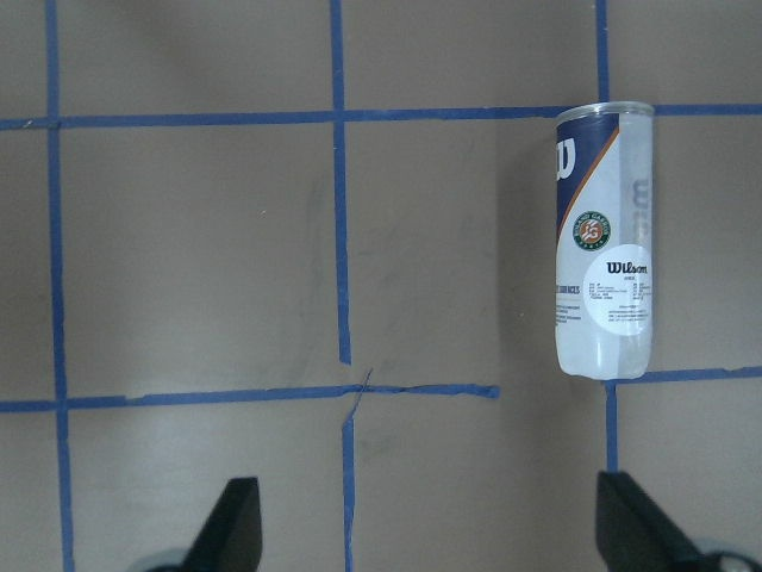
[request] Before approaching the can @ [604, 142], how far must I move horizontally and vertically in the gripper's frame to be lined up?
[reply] right by 15.4 cm / up by 14.1 cm
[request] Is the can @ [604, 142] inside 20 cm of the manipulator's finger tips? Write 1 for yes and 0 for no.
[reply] 0
